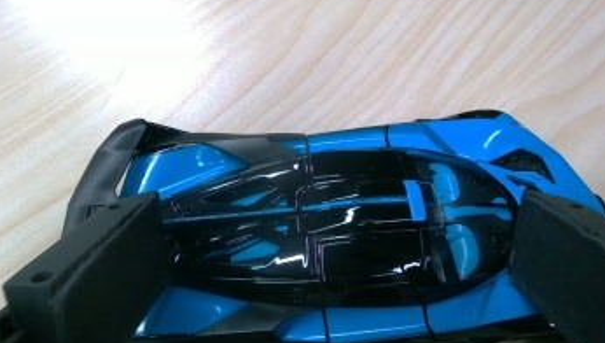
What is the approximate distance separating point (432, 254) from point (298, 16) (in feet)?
0.443

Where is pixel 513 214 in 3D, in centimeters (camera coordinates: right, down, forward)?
(5.0, 1.0, 9.0)

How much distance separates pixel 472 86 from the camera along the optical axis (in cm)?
15.8

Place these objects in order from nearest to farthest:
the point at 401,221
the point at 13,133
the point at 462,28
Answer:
the point at 401,221 → the point at 13,133 → the point at 462,28

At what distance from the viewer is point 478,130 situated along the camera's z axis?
0.113m

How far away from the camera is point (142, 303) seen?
2.84 inches

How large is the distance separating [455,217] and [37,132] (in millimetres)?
157

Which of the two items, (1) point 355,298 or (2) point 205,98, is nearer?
(1) point 355,298

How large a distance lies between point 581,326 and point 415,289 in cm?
3.2

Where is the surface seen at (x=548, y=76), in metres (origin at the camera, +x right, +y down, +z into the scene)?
(0.103, -0.040, 0.160)

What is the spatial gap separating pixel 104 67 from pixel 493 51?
0.566 ft

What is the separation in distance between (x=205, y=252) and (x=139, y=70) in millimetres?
115

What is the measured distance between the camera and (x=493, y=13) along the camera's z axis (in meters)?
0.181

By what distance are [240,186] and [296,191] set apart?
0.013 meters

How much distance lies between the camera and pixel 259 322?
0.079 m

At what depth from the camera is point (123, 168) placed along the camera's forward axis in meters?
0.092

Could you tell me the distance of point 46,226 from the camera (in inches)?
5.12

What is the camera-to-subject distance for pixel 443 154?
108mm

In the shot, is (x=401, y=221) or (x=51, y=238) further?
(x=51, y=238)

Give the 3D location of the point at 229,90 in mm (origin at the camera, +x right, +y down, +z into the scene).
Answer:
(-30, -34, 160)

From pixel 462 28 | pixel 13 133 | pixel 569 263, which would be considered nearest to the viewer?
pixel 569 263

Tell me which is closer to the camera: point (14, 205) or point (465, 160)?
point (465, 160)

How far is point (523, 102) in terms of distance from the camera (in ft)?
0.503
